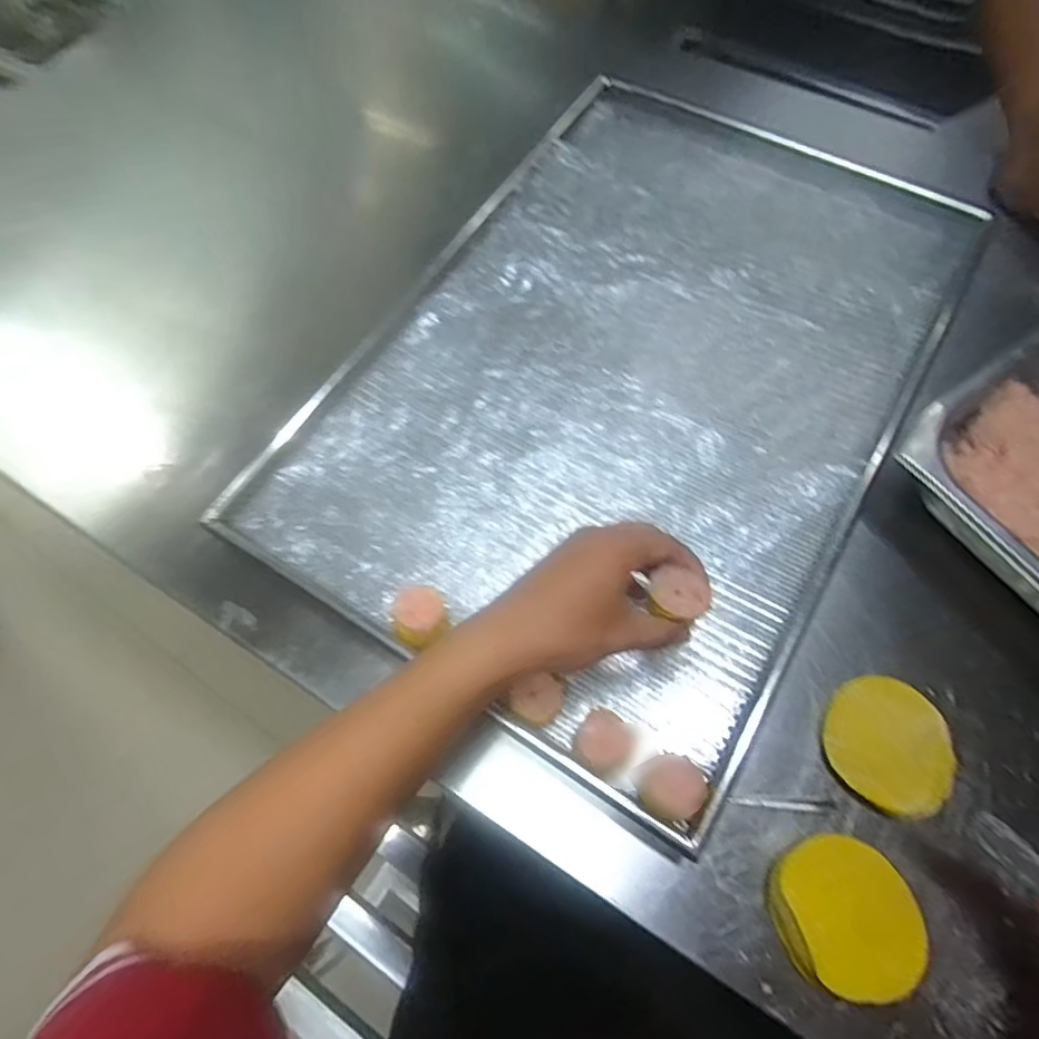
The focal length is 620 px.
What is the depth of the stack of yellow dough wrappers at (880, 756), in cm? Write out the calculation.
Edge pixels: (890, 676), (891, 816)
True span ≈ 9.2 cm
Apparent span = sqrt((891 - 890)^2 + (816 - 676)^2) = 140 px
Depth = focal length * true span / apparent span = 620 * 9.2 / 140 = 40.7 cm
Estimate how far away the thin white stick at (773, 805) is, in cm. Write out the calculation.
Edge pixels: (727, 801), (831, 809)
True span ≈ 6.7 cm
Apparent span = sqrt((831 - 727)^2 + (809 - 801)^2) = 104 px
Depth = focal length * true span / apparent span = 620 * 6.7 / 104 = 39.9 cm
